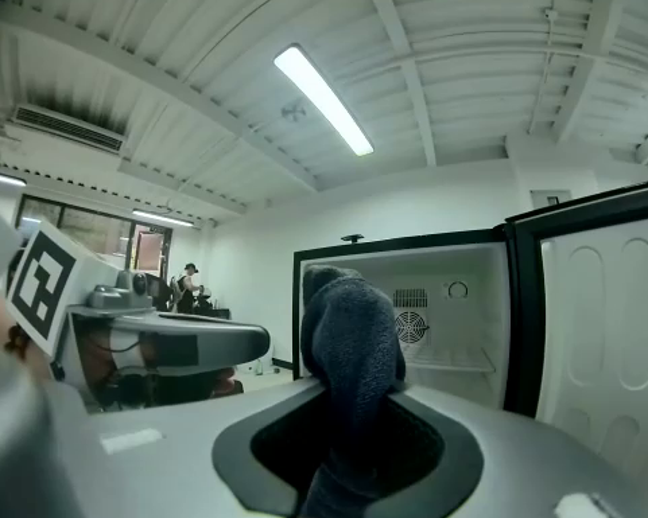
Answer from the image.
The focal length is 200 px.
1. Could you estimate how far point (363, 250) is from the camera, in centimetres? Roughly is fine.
36
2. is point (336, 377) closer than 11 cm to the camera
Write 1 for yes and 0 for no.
1
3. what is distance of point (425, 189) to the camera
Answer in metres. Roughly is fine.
2.25
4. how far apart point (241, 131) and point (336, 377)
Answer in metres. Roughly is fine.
2.58
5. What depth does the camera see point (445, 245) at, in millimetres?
277
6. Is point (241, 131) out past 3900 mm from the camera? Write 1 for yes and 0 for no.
0
